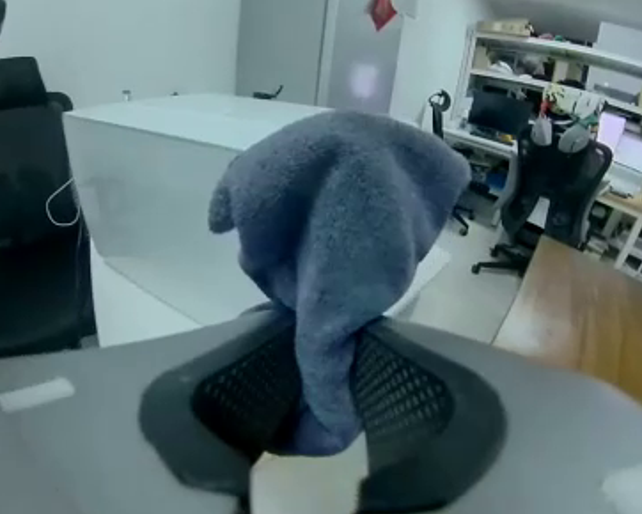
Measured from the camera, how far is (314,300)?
3.83 inches

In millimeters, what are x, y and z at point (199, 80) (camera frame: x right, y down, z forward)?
(-572, -763, 972)

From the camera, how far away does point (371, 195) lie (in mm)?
83

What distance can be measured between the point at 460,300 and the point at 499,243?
0.699 m

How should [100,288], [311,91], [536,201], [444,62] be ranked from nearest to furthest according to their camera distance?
[100,288], [311,91], [536,201], [444,62]

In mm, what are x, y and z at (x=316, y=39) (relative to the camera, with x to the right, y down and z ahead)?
(-22, -683, 664)

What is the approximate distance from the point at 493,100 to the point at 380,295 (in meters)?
2.963

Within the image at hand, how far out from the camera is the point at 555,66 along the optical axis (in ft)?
5.526

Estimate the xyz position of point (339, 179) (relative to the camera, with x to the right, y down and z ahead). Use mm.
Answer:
(6, -24, 83)

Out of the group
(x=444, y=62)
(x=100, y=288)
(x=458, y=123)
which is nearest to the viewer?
(x=100, y=288)

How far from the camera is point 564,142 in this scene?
839mm

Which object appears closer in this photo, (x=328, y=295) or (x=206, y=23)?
(x=328, y=295)

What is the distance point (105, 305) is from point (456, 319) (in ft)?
5.117

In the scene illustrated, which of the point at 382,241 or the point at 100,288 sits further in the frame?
the point at 100,288

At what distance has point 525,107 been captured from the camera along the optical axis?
1.817 m

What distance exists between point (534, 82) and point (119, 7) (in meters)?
3.285

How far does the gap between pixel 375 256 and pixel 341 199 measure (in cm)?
2.3

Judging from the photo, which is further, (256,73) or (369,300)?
(256,73)

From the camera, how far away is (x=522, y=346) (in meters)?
0.385

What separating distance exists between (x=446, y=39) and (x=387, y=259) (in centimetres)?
285.0

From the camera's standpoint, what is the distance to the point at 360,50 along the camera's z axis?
738 millimetres

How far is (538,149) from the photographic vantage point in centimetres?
103.1

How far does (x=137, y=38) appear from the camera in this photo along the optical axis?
712 mm
